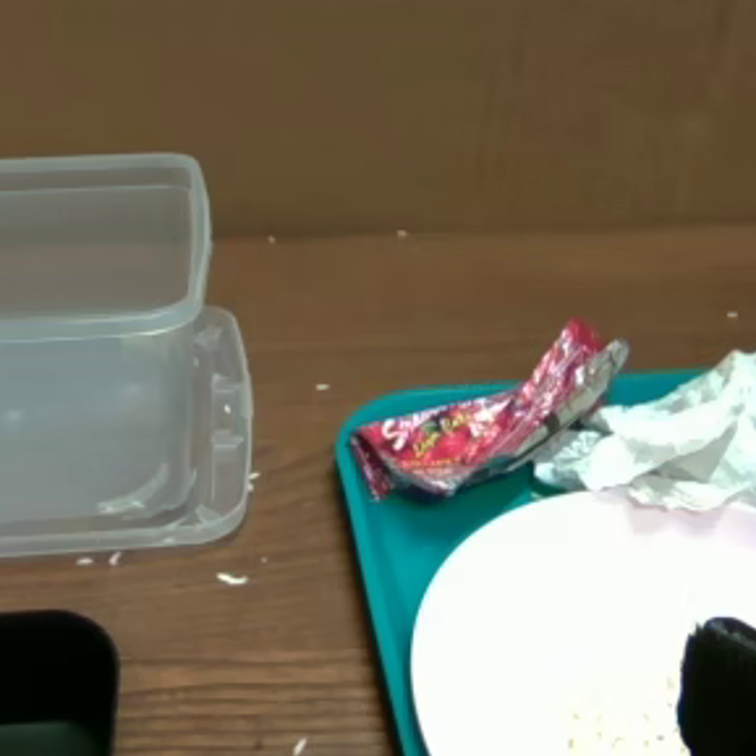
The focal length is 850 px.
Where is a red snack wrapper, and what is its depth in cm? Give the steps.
Location: (430, 451)
Endpoints: (369, 482), (625, 352)
Size in the image = √((625 - 369)² + (482 - 352)²) = 287 px
True size ≈ 13.3 cm
Depth = focal length · true size / size in the image = 850 · 13.3 / 287 = 39.4 cm
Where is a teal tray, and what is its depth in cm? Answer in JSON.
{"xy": [409, 529], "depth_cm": 34.7}
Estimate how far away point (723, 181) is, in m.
0.618
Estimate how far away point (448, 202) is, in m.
0.615
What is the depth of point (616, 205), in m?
0.622
